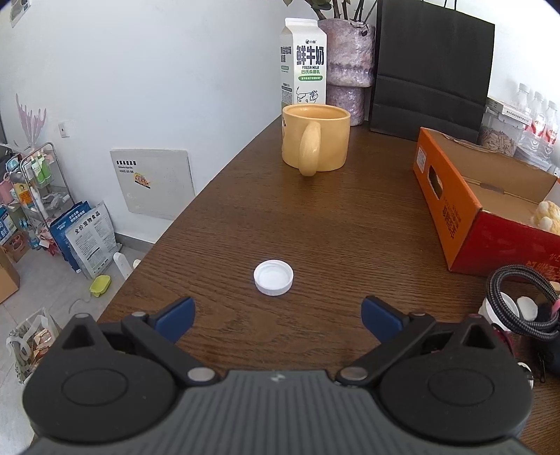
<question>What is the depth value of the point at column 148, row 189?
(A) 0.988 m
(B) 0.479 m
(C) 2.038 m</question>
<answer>(A)</answer>
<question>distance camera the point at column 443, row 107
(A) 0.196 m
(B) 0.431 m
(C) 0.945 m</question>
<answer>(B)</answer>
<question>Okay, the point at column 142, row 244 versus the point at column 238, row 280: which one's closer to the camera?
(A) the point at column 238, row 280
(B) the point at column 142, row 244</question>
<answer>(A)</answer>
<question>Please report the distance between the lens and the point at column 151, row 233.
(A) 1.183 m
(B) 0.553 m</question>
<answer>(A)</answer>
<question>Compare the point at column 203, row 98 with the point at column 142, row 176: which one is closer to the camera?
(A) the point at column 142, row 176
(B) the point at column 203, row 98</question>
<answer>(B)</answer>
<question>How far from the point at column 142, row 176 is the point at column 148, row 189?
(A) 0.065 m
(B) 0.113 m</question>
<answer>(A)</answer>
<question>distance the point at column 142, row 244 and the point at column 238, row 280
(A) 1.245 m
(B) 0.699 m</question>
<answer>(A)</answer>
